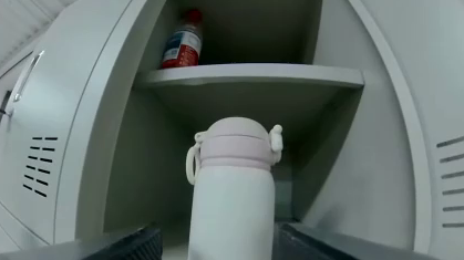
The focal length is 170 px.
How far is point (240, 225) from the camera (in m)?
0.110
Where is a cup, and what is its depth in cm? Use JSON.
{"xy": [233, 197], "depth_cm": 11.6}
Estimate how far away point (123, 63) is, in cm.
14.8
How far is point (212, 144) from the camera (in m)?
0.133
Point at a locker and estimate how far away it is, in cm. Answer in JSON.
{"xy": [354, 153], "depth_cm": 17.3}
